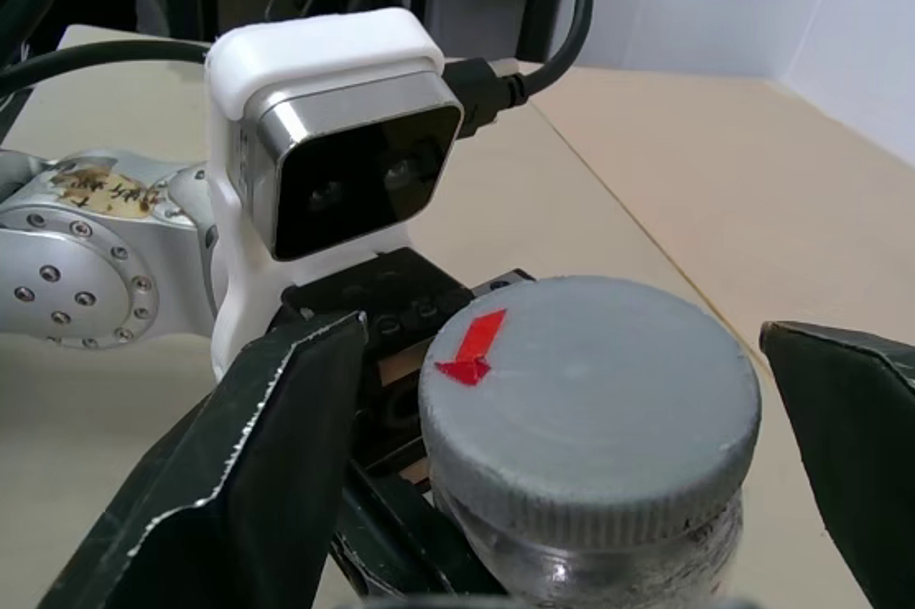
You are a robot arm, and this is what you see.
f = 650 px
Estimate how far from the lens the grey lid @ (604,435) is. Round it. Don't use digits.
three inches

